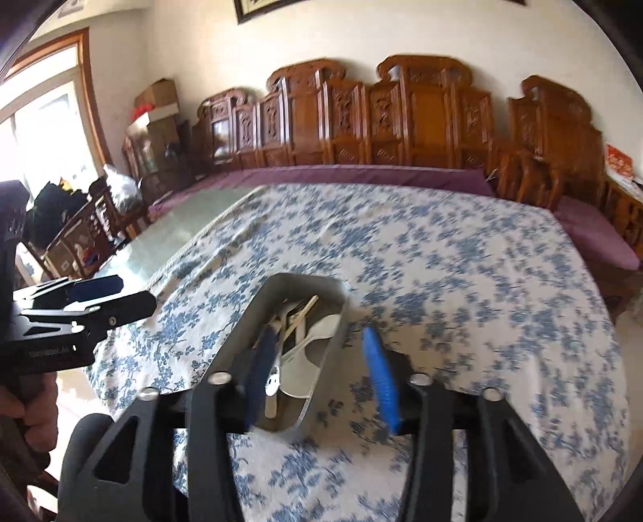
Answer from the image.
distance camera to the white spoon located at (x=322, y=326) = 30.9 cm.
lens-to-pixel (x=445, y=173) distance = 102.8 cm.
pixel (x=439, y=310) depth estimate = 32.1 cm.
lens-to-pixel (x=486, y=325) distance = 28.3 cm.
pixel (x=432, y=119) depth value = 99.9 cm.
dist the white spoon located at (x=322, y=326) to pixel (x=517, y=353) = 27.0 cm.
pixel (x=517, y=353) or pixel (x=173, y=347) farther away = Pixel (x=173, y=347).
